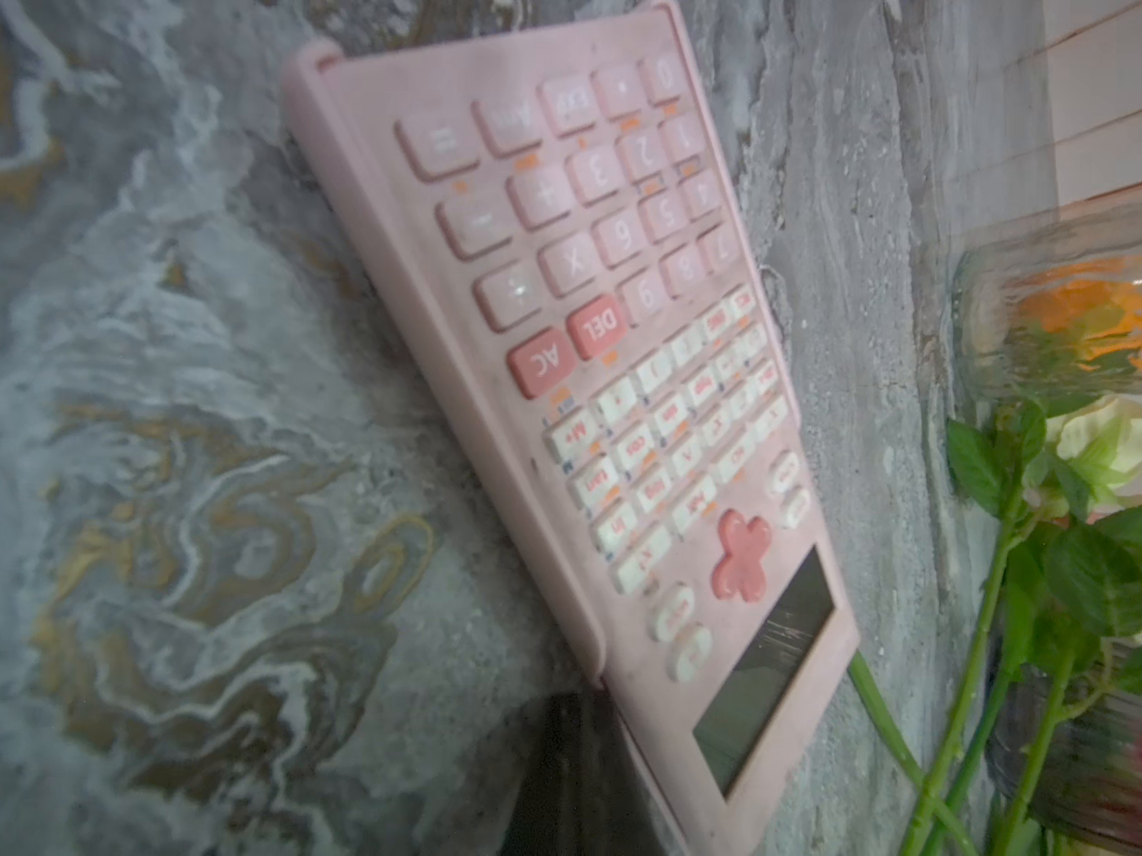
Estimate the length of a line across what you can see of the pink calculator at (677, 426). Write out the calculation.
True span: about 15.4 cm
Edge pixels: (469, 41), (827, 703)
Span in the image = sqrt((827 - 469)^2 + (703 - 41)^2) = 753 px
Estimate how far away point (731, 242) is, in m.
0.103
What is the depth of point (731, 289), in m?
0.103
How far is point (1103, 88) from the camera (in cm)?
38.0
